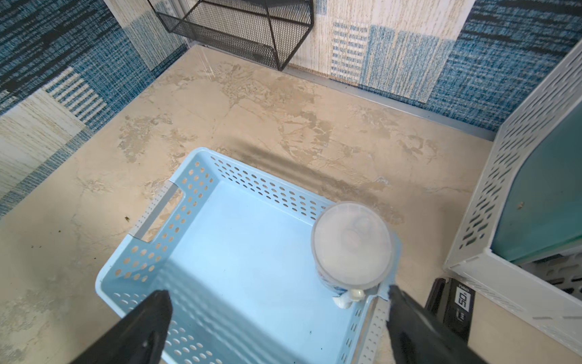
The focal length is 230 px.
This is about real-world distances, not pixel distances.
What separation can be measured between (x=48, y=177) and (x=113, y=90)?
24.0 cm

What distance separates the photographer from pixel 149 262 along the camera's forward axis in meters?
0.319

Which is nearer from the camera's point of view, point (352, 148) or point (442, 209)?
point (442, 209)

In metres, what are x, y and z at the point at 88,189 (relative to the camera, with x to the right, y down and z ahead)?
(-0.406, 0.014, 0.432)

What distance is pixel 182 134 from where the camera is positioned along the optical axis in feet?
1.544

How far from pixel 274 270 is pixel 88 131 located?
0.584 meters

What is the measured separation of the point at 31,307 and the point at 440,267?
0.608 m

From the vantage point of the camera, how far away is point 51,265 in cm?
36.9

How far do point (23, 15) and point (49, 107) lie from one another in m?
0.160

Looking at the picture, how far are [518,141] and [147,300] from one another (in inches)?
16.10

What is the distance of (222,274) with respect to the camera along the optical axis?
1.090ft

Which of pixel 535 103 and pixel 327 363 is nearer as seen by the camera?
pixel 327 363

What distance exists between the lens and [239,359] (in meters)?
0.286

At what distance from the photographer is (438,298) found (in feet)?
0.929

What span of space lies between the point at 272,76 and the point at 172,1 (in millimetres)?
351

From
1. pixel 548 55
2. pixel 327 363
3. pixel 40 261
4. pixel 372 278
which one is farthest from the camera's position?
pixel 40 261

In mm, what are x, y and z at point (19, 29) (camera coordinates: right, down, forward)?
(-503, -263, 385)

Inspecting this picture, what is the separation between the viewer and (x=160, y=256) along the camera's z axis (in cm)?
33.6

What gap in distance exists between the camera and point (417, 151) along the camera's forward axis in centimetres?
39.0

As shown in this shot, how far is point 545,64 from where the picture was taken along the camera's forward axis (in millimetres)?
319

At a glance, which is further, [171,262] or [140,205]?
[140,205]

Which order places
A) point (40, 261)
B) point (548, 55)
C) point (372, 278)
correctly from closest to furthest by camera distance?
1. point (372, 278)
2. point (548, 55)
3. point (40, 261)

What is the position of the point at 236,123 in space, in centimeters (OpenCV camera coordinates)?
(-11.4, -11.4, 46.7)
